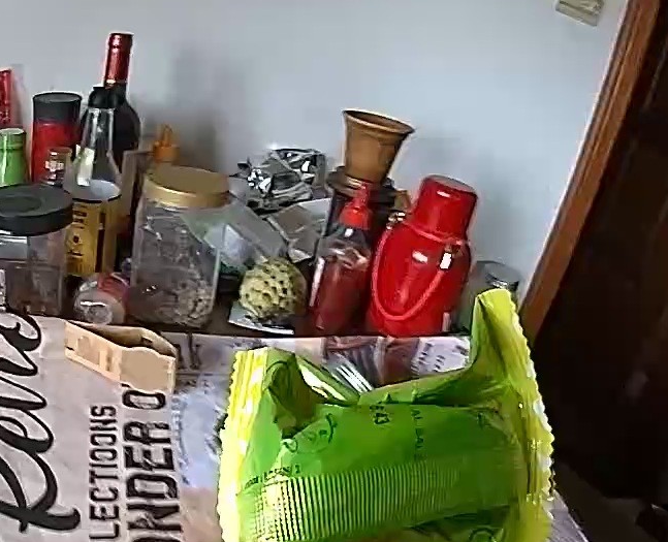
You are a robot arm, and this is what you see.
Query: How far back from the lens is the point at column 608, row 375?
A. 9ft
B. 6ft
Result: B
Query: How far apart, point to point, are the point at column 277, row 264 and the point at column 612, row 325?
A. 5ft
B. 3ft
Result: A
Query: does the point at column 637, row 519 sit further than 10ft away from the lens
A. No
B. Yes
Result: A
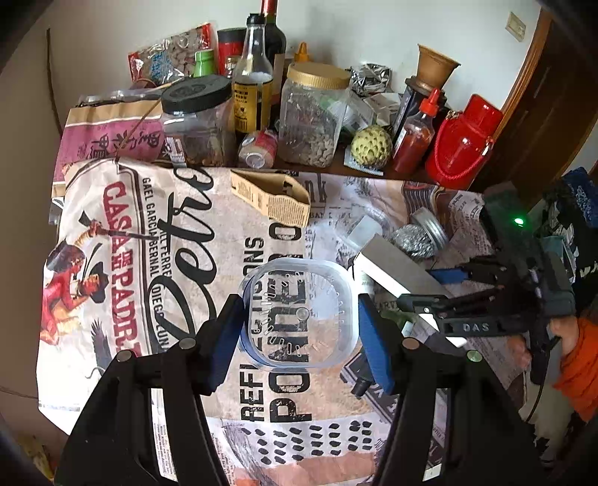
Query: How far back from the lens is the point at column 289, row 61?
A. 1ft
B. 3ft
C. 4ft
D. 2ft
Result: A
Query: How far apart, point to point, are the point at column 317, row 159 and the point at column 355, row 60?
A. 2ft
B. 1ft
Result: B
Query: does the point at column 317, row 159 sit further than 3ft away from the lens
A. Yes
B. No
Result: B
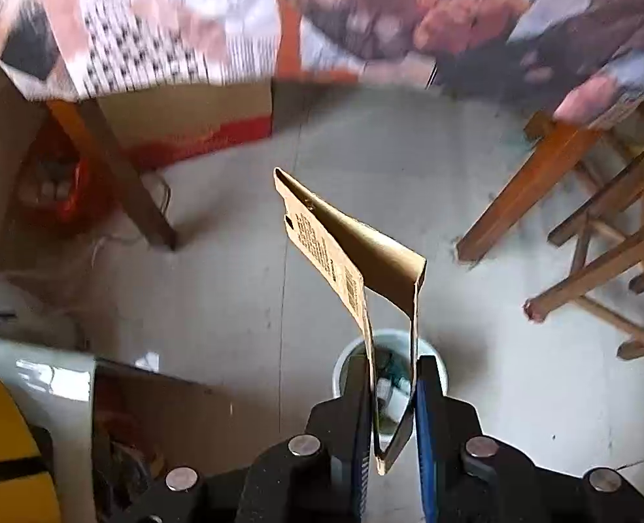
Query: How far back from the lens is the point at column 599, row 291?
A. 2ft
B. 3ft
Result: B
Query: How far apart, point to point, are the point at column 288, row 388 and the point at column 599, row 291?
A. 1ft
B. 3ft
Result: B
Query: does the point at column 297, row 287 sit further than 1ft away from the lens
A. No
B. Yes
Result: B
